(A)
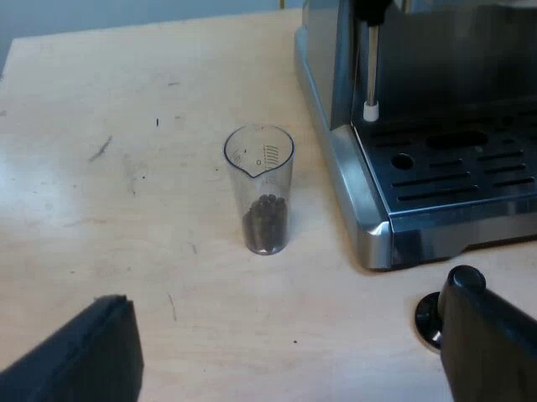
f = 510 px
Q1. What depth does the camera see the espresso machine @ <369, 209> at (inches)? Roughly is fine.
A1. 16 in

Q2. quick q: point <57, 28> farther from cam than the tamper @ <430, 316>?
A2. Yes

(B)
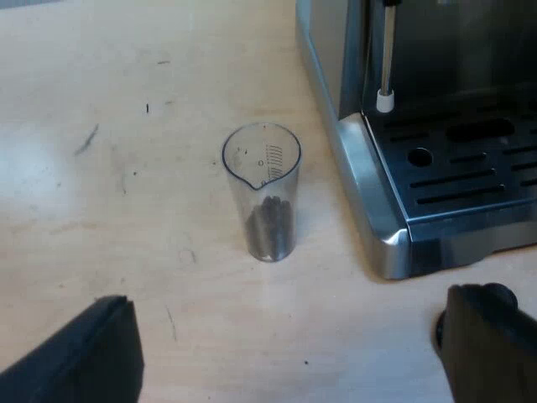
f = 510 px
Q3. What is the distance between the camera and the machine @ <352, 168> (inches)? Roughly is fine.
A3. 16 in

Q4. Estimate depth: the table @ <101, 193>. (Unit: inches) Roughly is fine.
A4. 18 in

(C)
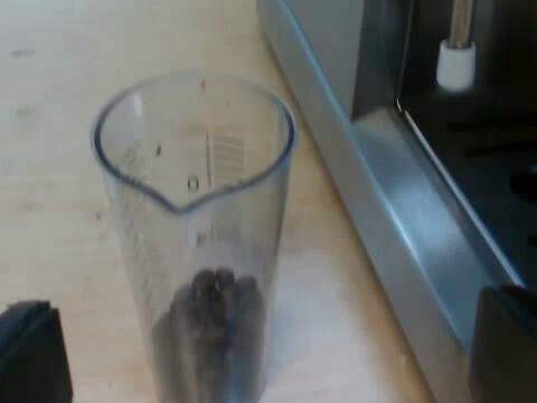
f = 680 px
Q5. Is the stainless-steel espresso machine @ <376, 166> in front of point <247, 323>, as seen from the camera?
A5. No

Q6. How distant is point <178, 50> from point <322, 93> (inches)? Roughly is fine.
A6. 6 in

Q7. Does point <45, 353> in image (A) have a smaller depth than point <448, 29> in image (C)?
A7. Yes

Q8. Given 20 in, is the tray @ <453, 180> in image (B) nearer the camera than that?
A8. Yes

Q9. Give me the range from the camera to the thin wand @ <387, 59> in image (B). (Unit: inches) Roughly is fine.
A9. 14 in

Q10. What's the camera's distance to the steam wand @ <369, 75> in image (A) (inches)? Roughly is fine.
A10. 16 in

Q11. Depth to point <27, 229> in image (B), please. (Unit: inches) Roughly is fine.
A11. 17 in

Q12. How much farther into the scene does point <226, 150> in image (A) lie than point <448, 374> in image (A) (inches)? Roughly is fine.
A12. 10 in

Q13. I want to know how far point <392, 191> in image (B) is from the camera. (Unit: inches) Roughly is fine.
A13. 15 in

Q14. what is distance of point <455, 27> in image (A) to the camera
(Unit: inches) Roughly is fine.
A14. 16 in

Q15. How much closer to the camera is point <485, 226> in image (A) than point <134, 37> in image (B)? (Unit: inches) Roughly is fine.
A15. 6 in

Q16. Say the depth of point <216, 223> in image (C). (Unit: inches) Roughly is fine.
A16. 6 in

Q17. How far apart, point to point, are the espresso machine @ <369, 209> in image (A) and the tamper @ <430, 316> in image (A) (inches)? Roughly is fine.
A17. 4 in

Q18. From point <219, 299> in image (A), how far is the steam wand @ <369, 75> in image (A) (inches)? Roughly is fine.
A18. 9 in

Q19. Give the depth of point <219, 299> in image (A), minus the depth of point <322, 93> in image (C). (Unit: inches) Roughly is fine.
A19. 4 in

